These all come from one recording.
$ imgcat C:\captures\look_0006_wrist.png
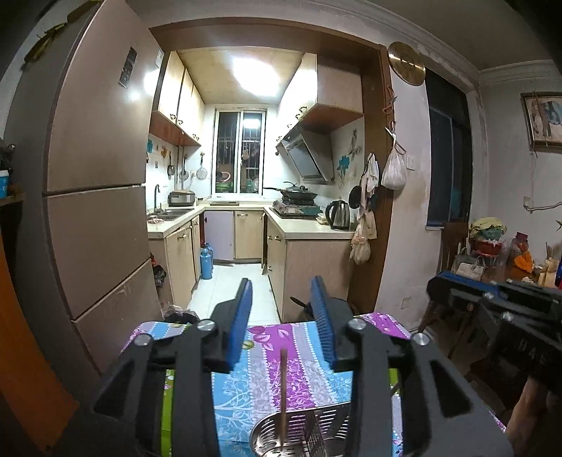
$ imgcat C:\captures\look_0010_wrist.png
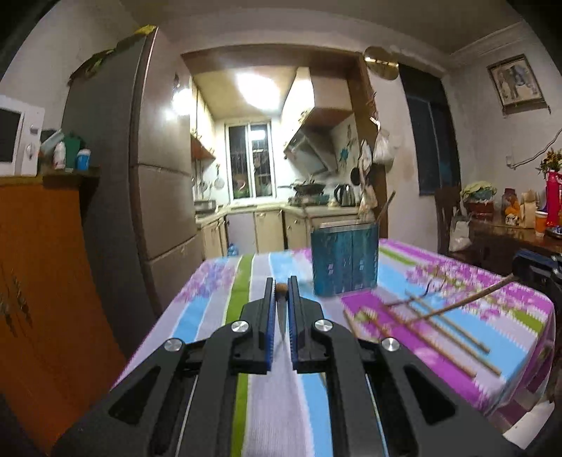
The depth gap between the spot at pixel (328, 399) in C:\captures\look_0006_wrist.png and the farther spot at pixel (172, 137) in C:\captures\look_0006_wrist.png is 179 centimeters.
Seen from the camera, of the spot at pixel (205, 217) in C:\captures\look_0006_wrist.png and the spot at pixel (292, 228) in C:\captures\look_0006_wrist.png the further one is the spot at pixel (205, 217) in C:\captures\look_0006_wrist.png.
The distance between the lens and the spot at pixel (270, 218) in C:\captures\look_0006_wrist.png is 211 centimeters.
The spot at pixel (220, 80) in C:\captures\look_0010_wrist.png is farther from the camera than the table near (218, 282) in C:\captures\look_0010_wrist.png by 134 centimeters.
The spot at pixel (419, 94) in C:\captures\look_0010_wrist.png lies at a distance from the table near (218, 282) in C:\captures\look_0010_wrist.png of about 229 centimeters.
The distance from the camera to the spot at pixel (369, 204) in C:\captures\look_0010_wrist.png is 151 centimeters.
